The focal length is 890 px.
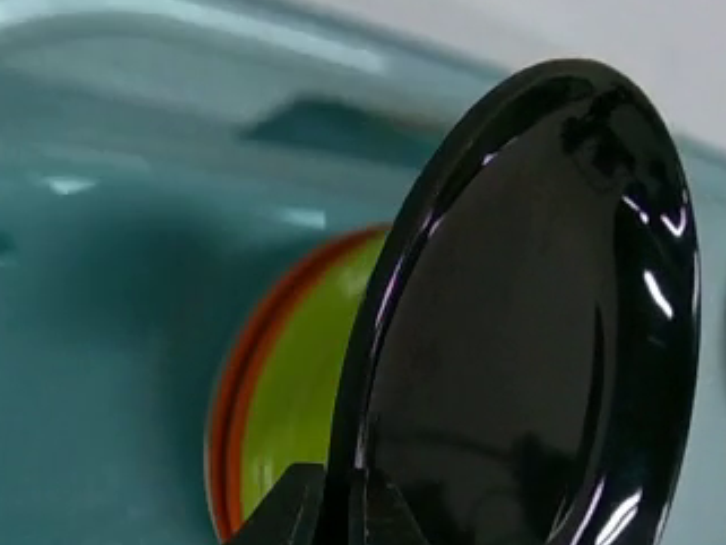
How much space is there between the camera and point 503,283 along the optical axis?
0.585 ft

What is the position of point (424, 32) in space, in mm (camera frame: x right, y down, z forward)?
(22, -85, 332)

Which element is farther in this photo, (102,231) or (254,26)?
(102,231)

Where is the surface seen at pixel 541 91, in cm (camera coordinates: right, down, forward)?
(3.3, -3.3, 16.7)

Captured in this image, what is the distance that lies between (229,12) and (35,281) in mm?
105

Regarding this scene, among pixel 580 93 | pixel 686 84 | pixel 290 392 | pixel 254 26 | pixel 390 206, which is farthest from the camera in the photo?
pixel 686 84

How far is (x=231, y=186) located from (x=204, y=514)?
0.354ft

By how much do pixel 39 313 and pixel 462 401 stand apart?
0.470 ft

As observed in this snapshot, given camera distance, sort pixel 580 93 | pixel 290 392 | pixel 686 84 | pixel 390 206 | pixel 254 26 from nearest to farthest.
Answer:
pixel 580 93 → pixel 254 26 → pixel 290 392 → pixel 390 206 → pixel 686 84

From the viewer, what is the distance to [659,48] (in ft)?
1.335

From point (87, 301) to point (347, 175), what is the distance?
9.2 centimetres

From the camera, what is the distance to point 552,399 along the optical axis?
7.75 inches

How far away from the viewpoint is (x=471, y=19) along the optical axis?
34.5 centimetres

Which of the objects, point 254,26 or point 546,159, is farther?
point 254,26

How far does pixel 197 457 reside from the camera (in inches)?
11.30

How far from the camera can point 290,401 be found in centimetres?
25.2

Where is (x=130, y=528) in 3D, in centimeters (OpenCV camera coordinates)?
(-7.4, 8.1, 27.4)

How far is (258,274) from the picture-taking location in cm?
29.7

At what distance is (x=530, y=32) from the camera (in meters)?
0.362

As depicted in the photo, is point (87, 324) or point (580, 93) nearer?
point (580, 93)

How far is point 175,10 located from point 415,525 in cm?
12.8

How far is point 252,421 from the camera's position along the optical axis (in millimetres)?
250

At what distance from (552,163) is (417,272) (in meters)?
0.046
